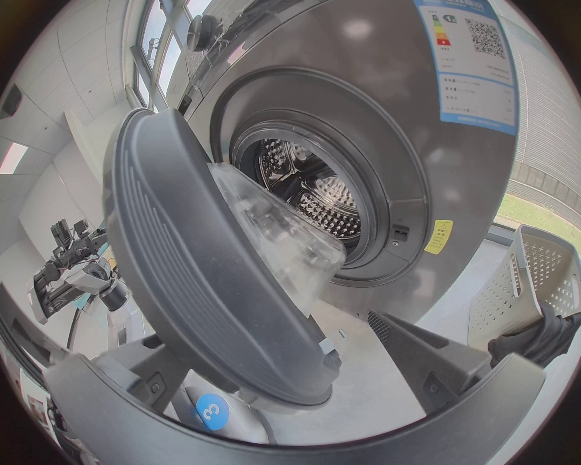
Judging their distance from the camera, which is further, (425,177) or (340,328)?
(340,328)

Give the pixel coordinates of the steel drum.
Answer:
(302, 187)

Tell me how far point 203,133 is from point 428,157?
382 mm

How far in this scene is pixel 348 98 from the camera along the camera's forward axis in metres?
0.106

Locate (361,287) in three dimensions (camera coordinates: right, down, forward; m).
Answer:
(0.157, 0.123, 0.324)

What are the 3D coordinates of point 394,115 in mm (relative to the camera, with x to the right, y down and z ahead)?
(82, -93, 93)

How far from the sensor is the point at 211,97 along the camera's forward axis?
0.184 m

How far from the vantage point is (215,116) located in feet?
0.709

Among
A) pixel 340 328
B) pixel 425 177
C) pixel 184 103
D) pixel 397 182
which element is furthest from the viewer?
pixel 340 328

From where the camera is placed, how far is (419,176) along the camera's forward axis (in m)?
0.114

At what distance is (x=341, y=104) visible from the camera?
0.114 metres

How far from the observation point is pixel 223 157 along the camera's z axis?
1.009 feet

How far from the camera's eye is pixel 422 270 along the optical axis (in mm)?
178

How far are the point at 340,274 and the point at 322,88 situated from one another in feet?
1.133

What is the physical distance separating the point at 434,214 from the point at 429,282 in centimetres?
12.5

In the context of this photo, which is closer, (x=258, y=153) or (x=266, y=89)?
(x=266, y=89)

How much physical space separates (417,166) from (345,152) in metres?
0.074

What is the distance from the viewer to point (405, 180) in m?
0.128
